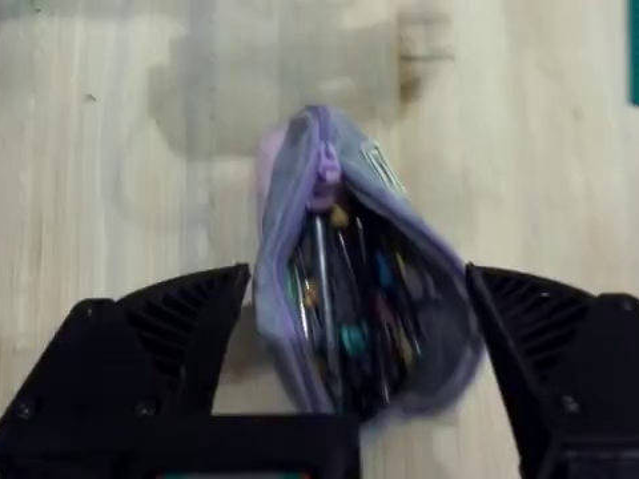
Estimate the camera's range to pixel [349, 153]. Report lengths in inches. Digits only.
11.1
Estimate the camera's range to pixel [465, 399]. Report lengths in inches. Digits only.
13.6
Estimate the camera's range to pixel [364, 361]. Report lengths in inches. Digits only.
12.7
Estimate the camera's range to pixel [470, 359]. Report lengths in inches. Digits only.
9.9
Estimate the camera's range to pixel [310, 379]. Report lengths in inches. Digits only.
10.2
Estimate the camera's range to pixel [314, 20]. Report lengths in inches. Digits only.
14.6
